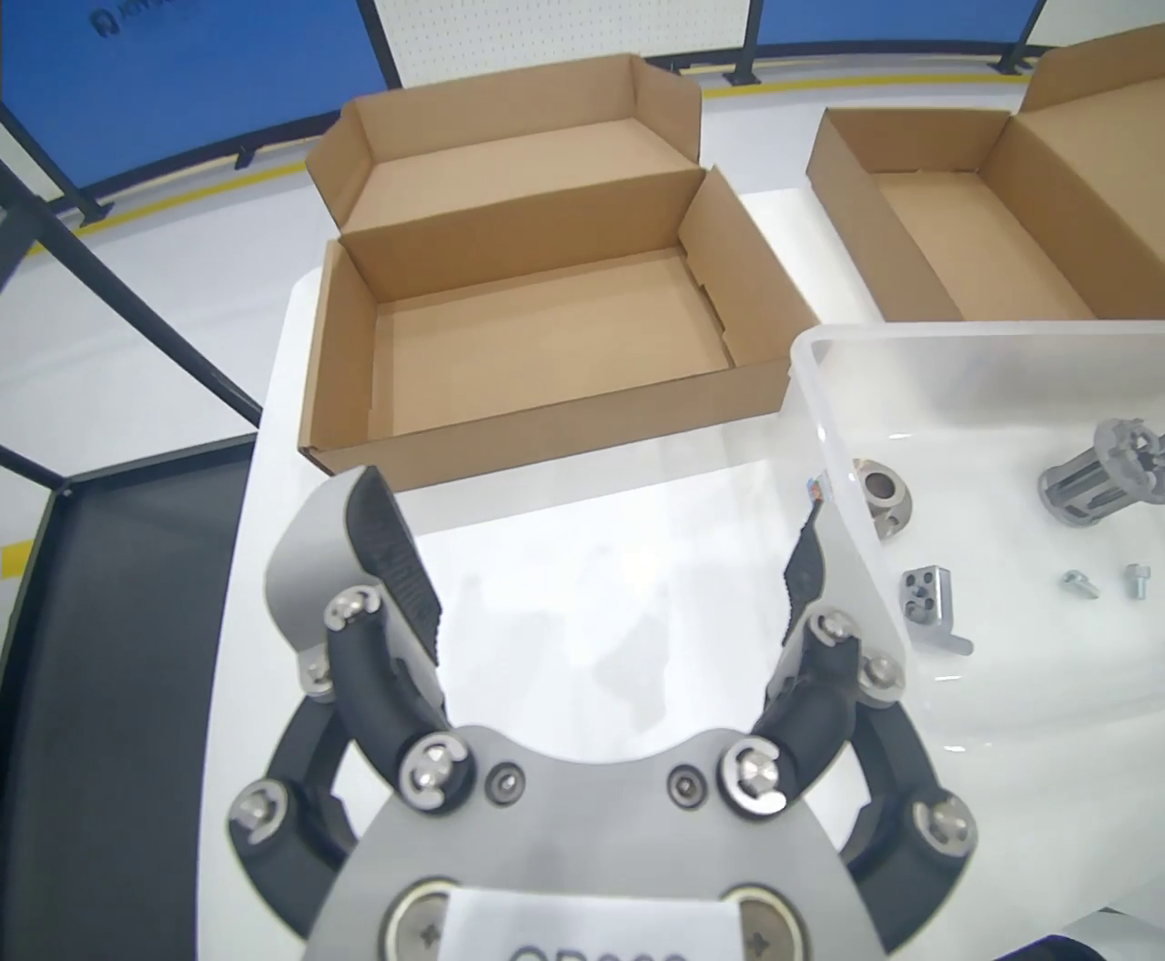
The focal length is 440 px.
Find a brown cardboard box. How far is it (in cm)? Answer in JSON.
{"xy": [540, 278], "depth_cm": 39.1}
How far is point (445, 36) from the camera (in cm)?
130.4
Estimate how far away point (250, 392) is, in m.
1.022
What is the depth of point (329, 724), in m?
0.081
